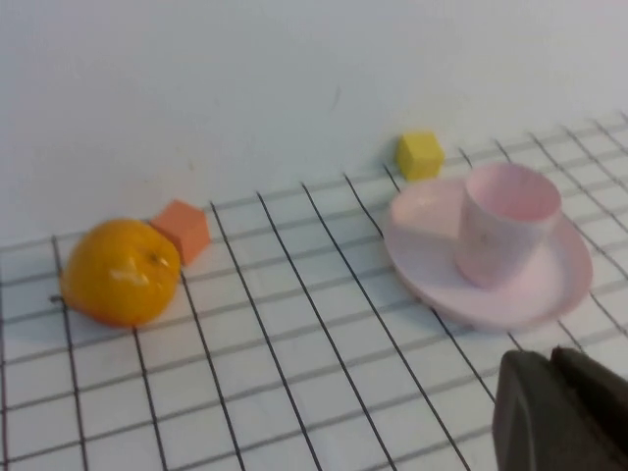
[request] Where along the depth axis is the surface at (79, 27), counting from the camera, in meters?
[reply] 0.434 meters
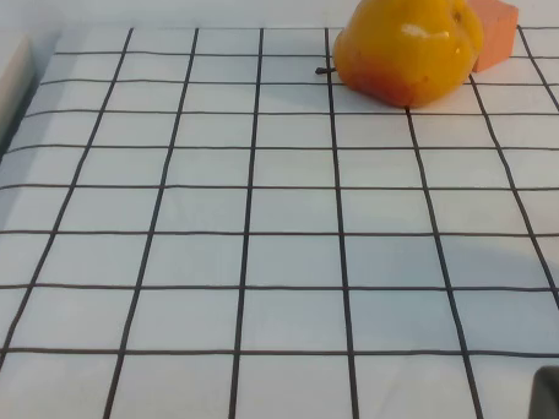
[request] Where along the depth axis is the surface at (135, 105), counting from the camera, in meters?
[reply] 0.486 meters
